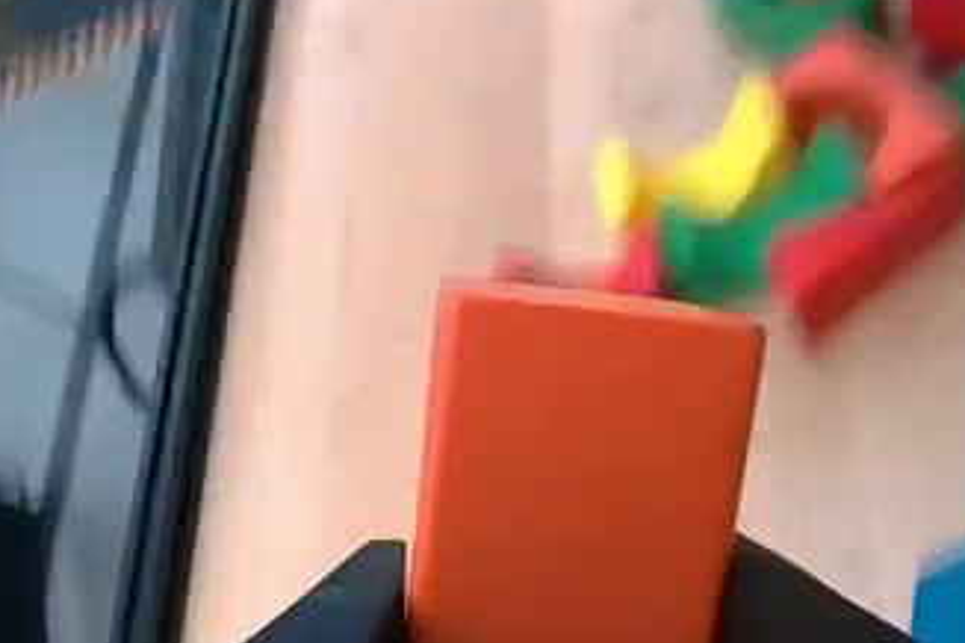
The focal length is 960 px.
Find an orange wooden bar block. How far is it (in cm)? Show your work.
Pixel: (571, 591)
Opposite edges: (407, 580), (719, 625)
Apparent size = sqrt((719 - 407)^2 + (625 - 580)^2) = 315 px
Actual size ≈ 2.9 cm
Distance = focal length * actual size / apparent size = 960 * 2.9 / 315 = 8.8 cm
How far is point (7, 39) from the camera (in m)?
2.548
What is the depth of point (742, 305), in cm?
31.9
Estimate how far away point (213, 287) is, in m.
0.435
